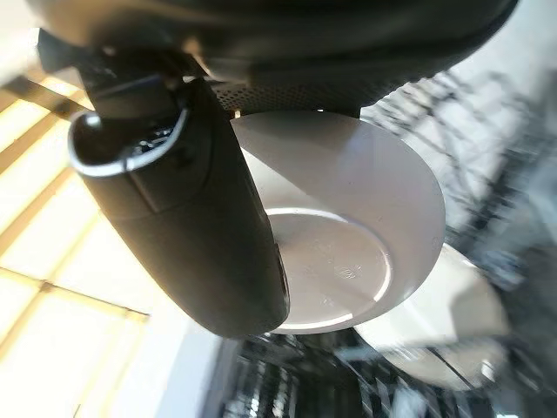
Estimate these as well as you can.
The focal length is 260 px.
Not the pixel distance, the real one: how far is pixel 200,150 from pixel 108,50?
2.3cm
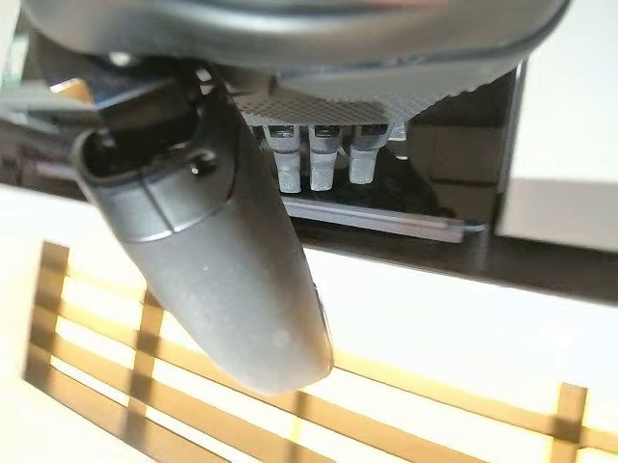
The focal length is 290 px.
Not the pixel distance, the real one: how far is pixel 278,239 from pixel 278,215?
0.6cm
